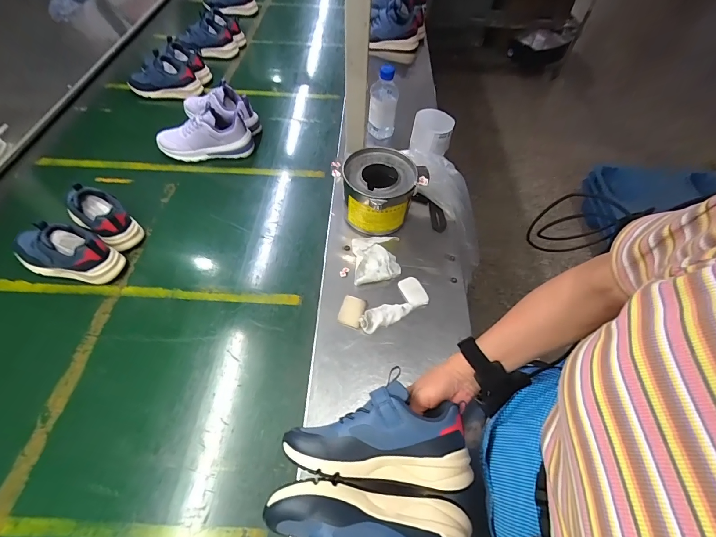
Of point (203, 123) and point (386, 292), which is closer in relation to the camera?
point (386, 292)

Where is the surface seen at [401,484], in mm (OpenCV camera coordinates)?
(46, 226, 356)

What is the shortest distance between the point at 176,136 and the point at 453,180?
0.646 meters

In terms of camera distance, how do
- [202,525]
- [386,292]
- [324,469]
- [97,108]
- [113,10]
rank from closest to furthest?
[324,469]
[202,525]
[386,292]
[97,108]
[113,10]

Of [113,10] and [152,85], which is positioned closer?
[152,85]

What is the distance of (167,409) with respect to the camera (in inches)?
20.42

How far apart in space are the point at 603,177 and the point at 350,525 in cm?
175.6

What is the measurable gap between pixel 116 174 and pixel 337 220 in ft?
1.810

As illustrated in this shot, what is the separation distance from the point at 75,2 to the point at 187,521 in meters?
2.022

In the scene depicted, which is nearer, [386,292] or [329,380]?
[329,380]

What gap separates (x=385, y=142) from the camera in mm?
878

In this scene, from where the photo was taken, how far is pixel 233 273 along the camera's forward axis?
649 millimetres

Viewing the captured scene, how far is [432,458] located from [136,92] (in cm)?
115.3

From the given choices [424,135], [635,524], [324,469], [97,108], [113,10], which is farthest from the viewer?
[113,10]

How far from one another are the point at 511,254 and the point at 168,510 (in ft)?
4.776

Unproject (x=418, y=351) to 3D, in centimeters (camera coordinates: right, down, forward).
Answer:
(9.9, 13.7, 55.6)

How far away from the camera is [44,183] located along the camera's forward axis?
0.813 m

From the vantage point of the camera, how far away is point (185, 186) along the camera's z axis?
2.565ft

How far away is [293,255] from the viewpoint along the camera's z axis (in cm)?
68.7

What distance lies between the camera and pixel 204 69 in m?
0.989

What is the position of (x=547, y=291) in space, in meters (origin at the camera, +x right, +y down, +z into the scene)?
(0.211, 0.026, 0.379)

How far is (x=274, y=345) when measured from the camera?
22.88 inches

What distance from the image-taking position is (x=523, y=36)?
2271mm
